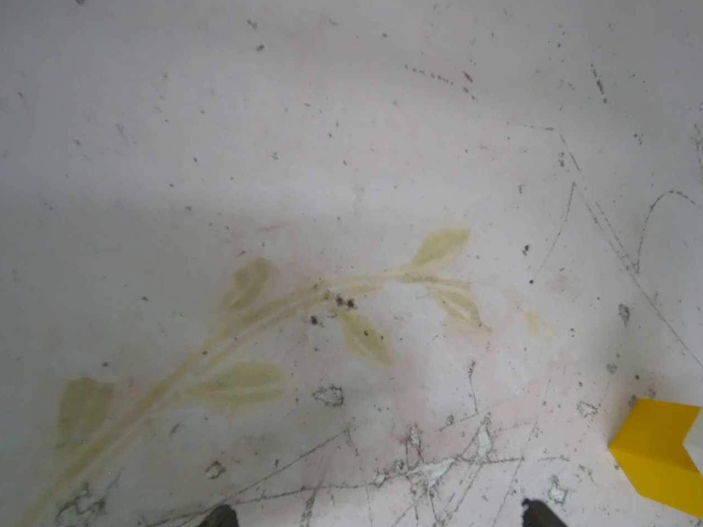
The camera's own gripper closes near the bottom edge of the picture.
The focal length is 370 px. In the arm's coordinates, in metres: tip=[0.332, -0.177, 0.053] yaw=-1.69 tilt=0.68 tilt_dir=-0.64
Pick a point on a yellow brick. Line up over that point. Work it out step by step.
Yellow brick: pixel (648, 451)
Where the gripper would land: (341, 481)
Gap right in the picture ≈ 0.134 m
Gap up in the picture ≈ 0.002 m
Picture right, in the arm's axes = (cos(yaw), sin(yaw)) = (cos(-1.69), sin(-1.69)) = (-0.119, -0.993)
Picture up, in the arm's axes = (-sin(yaw), cos(yaw)) = (0.993, -0.119)
Move = gap right * picture right + gap up * picture up = 0.134 * (-0.119, -0.993) + 0.002 * (0.993, -0.119) = (-0.014, -0.133) m
Goal = tip + move = (0.332, -0.177) + (-0.014, -0.133) = (0.318, -0.310) m
Distance to move = sqrt((-0.014)^2 + (-0.133)^2) = 0.134 m
Lined up to begin with (within 0.02 m)? 0.134 >= 0.02, so no
